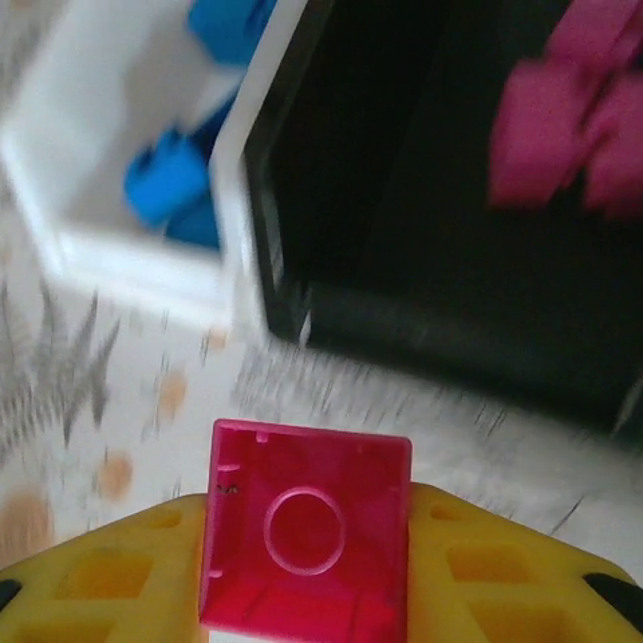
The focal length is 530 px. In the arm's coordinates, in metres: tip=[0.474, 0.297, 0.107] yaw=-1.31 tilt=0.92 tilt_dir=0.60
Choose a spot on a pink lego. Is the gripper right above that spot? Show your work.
Pink lego: pixel (310, 543)
Spot straight below the gripper: (299, 520)
Error right in the image ≈ 0.007 m
Error up in the image ≈ -0.003 m
Image right, in the arm's axes = (cos(yaw), sin(yaw)) = (cos(-1.31), sin(-1.31)) = (0.258, -0.966)
Image up, in the arm's axes = (-sin(yaw), cos(yaw)) = (0.966, 0.258)
Move = error right × image right + error up × image up = 0.007 × (0.258, -0.966) + (-0.003) × (0.966, 0.258) = (-0.001, -0.008) m
Goal = tip + move = (0.474, 0.297) + (-0.001, -0.008) = (0.473, 0.289) m
Distance to move = √((-0.001)² + (-0.008)²) = 0.008 m
Lined up (within 0.02 m)? 0.008 < 0.02, so yes
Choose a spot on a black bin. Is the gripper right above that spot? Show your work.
Black bin: pixel (464, 295)
Spot straight below the gripper: (299, 520)
Error right in the image ≈ 0.029 m
Error up in the image ≈ 0.076 m
Image right, in the arm's axes = (cos(yaw), sin(yaw)) = (cos(-1.31), sin(-1.31)) = (0.258, -0.966)
Image up, in the arm's axes = (-sin(yaw), cos(yaw)) = (0.966, 0.258)
Move = error right × image right + error up × image up = 0.029 × (0.258, -0.966) + 0.076 × (0.966, 0.258) = (0.081, -0.008) m
Goal = tip + move = (0.474, 0.297) + (0.081, -0.008) = (0.555, 0.289) m
Distance to move = √(0.081² + (-0.008)²) = 0.081 m
Lined up (within 0.02 m)? 0.081 ≥ 0.02, so no
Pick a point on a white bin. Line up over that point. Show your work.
White bin: pixel (75, 228)
Spot straight below the gripper: (299, 520)
Error right in the image ≈ -0.116 m
Error up in the image ≈ 0.120 m
Image right, in the arm's axes = (cos(yaw), sin(yaw)) = (cos(-1.31), sin(-1.31)) = (0.258, -0.966)
Image up, in the arm's axes = (-sin(yaw), cos(yaw)) = (0.966, 0.258)
Move = error right × image right + error up × image up = -0.116 × (0.258, -0.966) + 0.120 × (0.966, 0.258) = (0.086, 0.143) m
Goal = tip + move = (0.474, 0.297) + (0.086, 0.143) = (0.560, 0.440) m
Distance to move = √(0.086² + 0.143²) = 0.167 m
Lined up already (within 0.02 m)? 0.167 ≥ 0.02, so no
